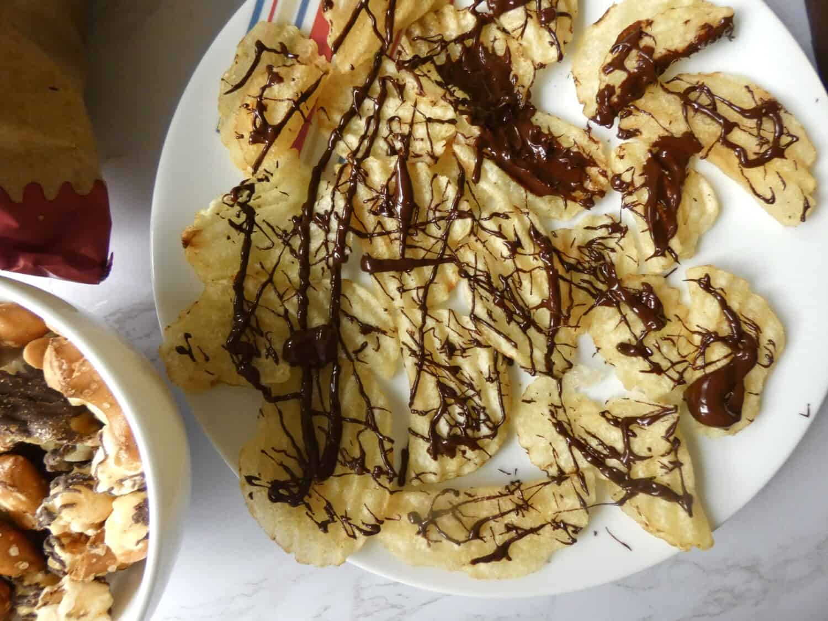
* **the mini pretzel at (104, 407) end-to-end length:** 0.05 m.
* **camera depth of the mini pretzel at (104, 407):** 0.24 m.
